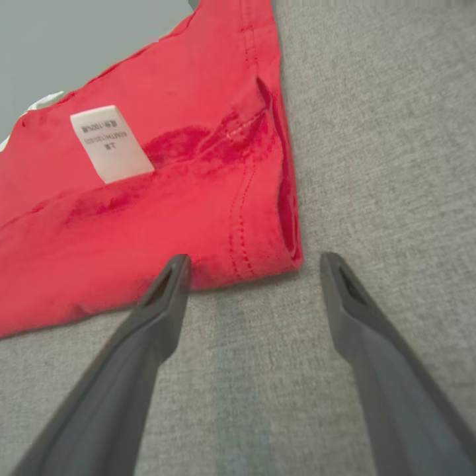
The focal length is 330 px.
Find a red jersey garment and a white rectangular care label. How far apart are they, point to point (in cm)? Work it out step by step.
Red jersey garment: pixel (151, 218), depth ≈ 13.6 cm
White rectangular care label: pixel (111, 141), depth ≈ 13.2 cm
Offset in the image plane ≈ 3.4 cm
Depth offset = 13.6 − 13.2 = 0.4 cm
Distance = √(offset in the image plane² + depth offset²) = √(3.4² + 0.4²) = 3.4 cm
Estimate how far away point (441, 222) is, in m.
0.09
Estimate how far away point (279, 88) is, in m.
0.14
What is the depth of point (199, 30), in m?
0.21
